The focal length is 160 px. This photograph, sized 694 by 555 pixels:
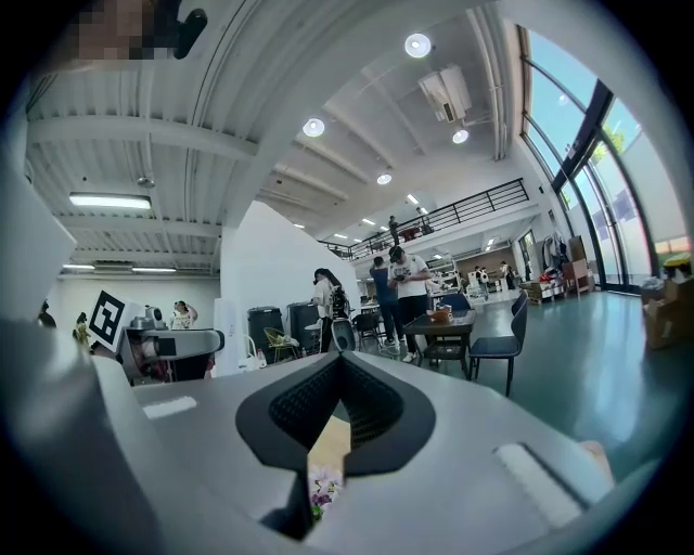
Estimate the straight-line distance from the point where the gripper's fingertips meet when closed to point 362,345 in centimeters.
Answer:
348.7

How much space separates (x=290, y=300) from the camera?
3413mm

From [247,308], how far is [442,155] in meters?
7.72

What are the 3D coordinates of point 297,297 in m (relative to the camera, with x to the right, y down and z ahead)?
(-1.064, 0.544, 3.593)

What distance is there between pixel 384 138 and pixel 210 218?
564.4cm

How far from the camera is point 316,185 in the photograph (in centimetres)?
658.0

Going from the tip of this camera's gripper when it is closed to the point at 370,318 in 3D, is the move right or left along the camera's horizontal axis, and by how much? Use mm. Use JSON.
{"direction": "right", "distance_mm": 468}

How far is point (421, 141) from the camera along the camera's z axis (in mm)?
4557

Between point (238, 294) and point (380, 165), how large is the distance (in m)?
6.76

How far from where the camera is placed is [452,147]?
14.895 ft

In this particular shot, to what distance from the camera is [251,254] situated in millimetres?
2884

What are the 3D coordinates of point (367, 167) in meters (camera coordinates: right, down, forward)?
(0.907, -4.375, 6.088)

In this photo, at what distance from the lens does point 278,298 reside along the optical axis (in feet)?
10.47

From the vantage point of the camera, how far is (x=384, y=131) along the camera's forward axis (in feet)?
14.23

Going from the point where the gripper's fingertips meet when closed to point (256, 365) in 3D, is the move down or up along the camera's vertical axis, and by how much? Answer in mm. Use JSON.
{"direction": "down", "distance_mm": 734}

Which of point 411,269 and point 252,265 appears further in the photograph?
point 252,265

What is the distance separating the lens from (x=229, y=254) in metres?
2.20

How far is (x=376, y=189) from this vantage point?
23.047 ft

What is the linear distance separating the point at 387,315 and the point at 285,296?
211.7cm

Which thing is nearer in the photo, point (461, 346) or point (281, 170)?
point (461, 346)

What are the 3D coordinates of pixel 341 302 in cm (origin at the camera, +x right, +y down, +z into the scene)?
(-5.0, 36.5, 200.2)

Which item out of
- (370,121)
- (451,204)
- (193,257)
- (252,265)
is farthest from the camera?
(451,204)

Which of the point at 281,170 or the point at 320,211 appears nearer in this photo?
the point at 281,170

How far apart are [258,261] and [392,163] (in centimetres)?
602.7

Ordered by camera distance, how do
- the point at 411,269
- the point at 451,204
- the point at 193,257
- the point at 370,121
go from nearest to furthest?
1. the point at 411,269
2. the point at 193,257
3. the point at 370,121
4. the point at 451,204

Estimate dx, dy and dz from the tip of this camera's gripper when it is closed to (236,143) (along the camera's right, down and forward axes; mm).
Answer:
(-990, -1251, 1011)

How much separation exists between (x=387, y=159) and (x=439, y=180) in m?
2.11
